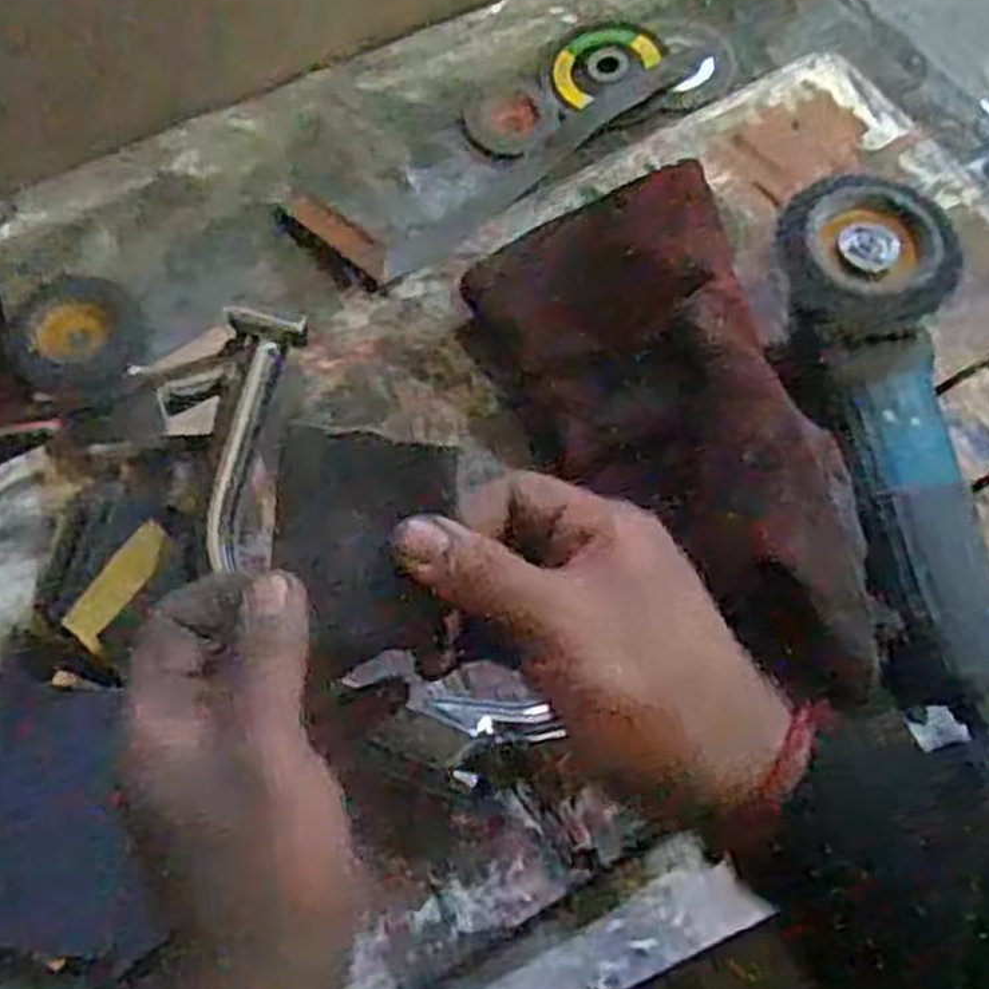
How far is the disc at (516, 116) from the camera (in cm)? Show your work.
Opposite edges: (460, 120), (559, 120)
True size ≈ 6.9 cm
Size in the image = 559 - 460 = 99 px
Focal length ≈ 1020 px
Distance = focal length · true size / size in the image = 1020 · 6.9 / 99 = 71.1 cm
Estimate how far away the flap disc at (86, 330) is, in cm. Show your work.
Opposite edges: (8, 336), (147, 336)
True size ≈ 8.9 cm
Size in the image = 147 - 8 = 139 px
Distance = focal length · true size / size in the image = 1020 · 8.9 / 139 = 65.3 cm
